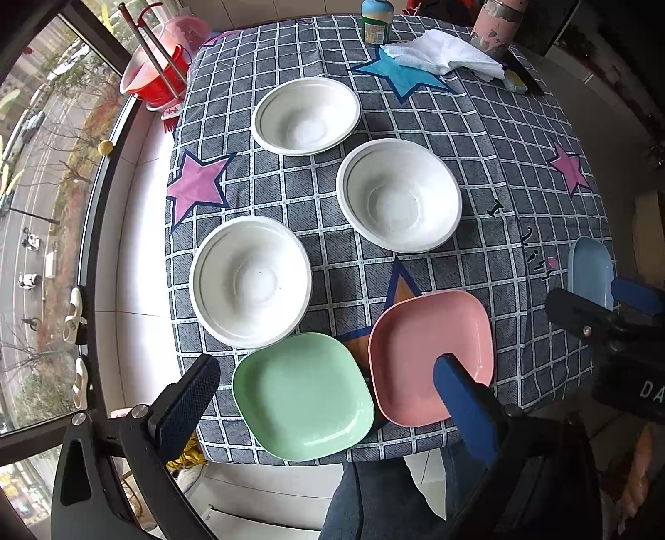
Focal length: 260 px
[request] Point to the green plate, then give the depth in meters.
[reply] (x=302, y=397), 0.280 m
